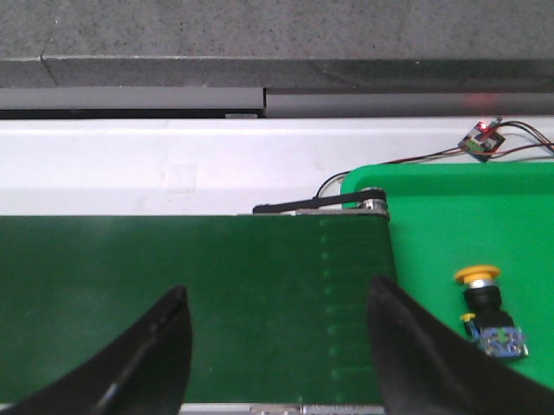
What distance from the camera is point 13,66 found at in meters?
0.429

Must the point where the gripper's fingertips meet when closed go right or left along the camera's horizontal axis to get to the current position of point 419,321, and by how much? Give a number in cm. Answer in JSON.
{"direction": "right", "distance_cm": 2.6}

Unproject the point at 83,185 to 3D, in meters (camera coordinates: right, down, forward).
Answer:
(-0.201, -0.013, 0.452)

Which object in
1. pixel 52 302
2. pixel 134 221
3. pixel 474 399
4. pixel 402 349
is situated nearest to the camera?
pixel 474 399

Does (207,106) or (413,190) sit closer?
(413,190)

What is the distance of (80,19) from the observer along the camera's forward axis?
17.96 inches

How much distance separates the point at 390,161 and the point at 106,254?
304 mm

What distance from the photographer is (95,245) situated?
34.0 cm

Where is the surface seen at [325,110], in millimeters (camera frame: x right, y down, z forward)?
(61, -104, 506)

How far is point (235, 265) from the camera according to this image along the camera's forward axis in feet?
1.085

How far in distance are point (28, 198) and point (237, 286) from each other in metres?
0.264

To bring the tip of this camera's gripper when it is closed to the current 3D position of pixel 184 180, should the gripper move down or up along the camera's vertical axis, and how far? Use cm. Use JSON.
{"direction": "up", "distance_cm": 5.0}

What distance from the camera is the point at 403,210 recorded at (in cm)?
43.2

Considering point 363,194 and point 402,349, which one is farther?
point 363,194

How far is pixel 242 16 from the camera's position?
1.509 feet

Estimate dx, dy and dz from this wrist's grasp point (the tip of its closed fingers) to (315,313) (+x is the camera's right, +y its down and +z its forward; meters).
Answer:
(0.027, 0.053, 0.194)

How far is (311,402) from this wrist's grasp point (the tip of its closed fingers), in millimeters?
193

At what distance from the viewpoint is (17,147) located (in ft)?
1.585

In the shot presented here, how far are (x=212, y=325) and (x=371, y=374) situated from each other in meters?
0.115

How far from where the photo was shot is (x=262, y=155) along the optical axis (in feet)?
1.561

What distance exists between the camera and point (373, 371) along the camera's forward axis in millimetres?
290

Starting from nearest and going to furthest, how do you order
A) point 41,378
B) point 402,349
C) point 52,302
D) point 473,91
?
1. point 402,349
2. point 41,378
3. point 52,302
4. point 473,91

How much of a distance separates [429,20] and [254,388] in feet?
1.313

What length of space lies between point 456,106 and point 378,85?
111 millimetres

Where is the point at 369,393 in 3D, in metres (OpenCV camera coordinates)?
(0.062, 0.129, 0.282)

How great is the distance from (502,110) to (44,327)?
508 mm
